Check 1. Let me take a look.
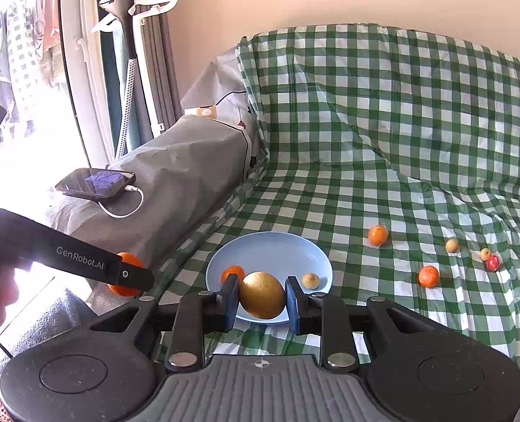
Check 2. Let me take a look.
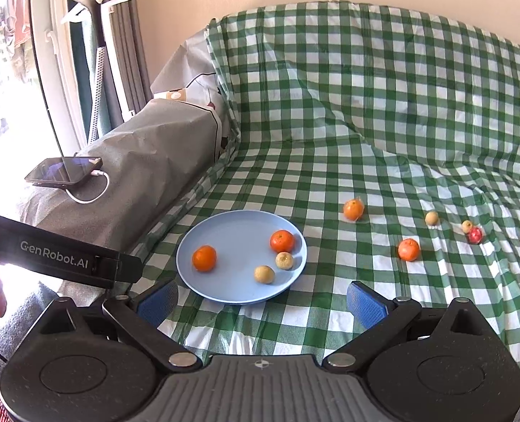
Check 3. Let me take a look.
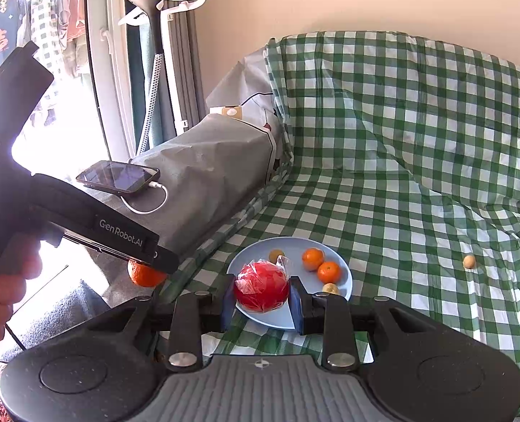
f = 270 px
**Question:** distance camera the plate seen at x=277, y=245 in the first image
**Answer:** I'd estimate 47.1 cm.

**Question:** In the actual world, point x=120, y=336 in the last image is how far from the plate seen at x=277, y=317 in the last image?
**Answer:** Close to 32.1 cm.

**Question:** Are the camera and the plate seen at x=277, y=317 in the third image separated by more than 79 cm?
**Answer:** No.

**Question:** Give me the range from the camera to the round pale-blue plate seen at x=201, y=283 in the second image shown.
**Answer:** 36.3 cm or so.

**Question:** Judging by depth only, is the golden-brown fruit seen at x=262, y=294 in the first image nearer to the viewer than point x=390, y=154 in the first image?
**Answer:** Yes.

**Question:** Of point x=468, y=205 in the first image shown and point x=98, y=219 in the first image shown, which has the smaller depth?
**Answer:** Point x=98, y=219 in the first image shown sits closer.

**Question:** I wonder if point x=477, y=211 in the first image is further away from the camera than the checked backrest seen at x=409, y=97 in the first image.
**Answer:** No.

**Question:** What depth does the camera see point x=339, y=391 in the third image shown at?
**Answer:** 4.5 cm, roughly.

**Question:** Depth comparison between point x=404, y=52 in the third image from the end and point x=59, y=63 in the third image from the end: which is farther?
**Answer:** That would be point x=59, y=63 in the third image from the end.

